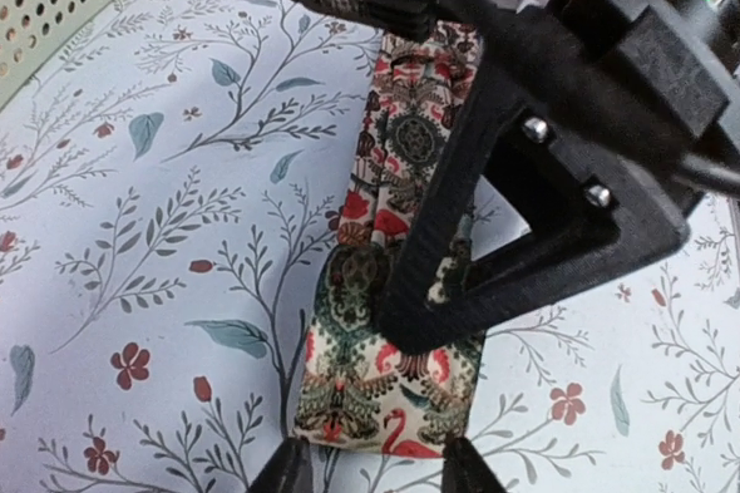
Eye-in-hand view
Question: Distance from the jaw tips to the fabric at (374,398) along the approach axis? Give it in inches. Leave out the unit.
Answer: 0.8

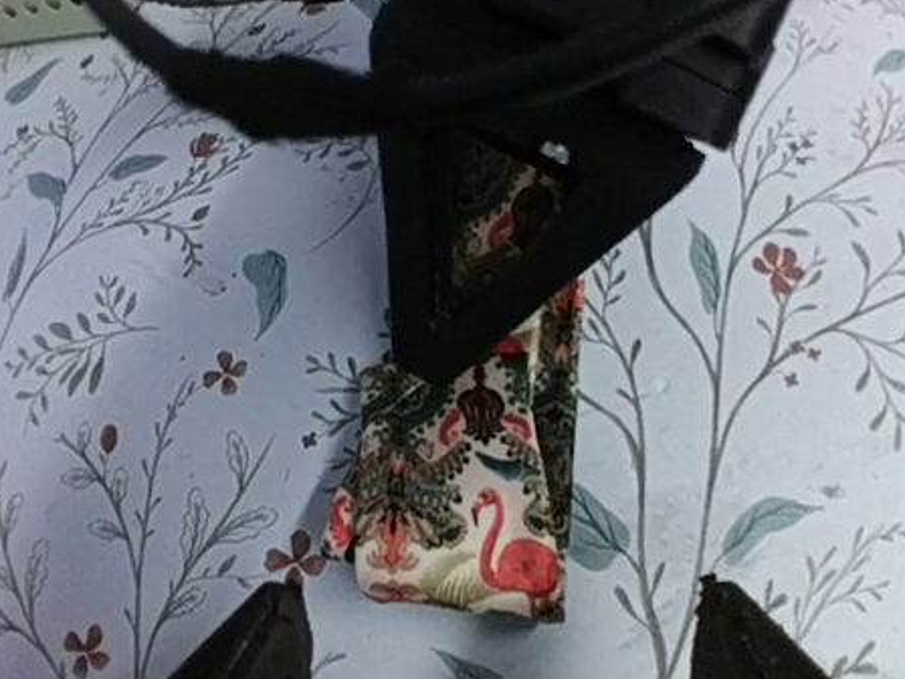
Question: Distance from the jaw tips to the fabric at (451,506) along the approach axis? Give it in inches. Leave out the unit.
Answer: 1.3

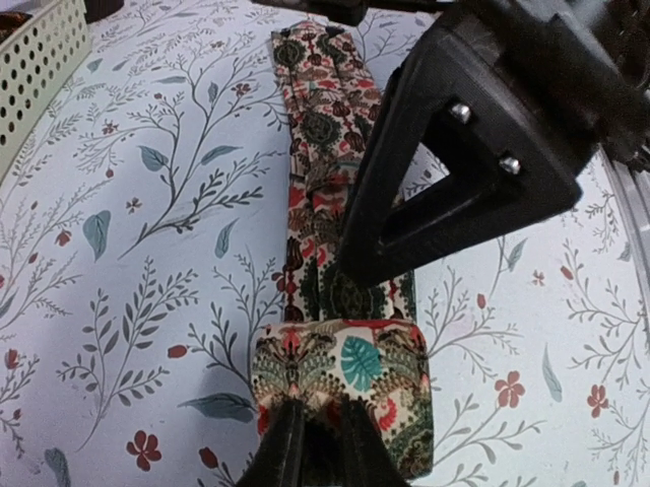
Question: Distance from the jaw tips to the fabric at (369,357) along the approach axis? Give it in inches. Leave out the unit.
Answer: 0.4

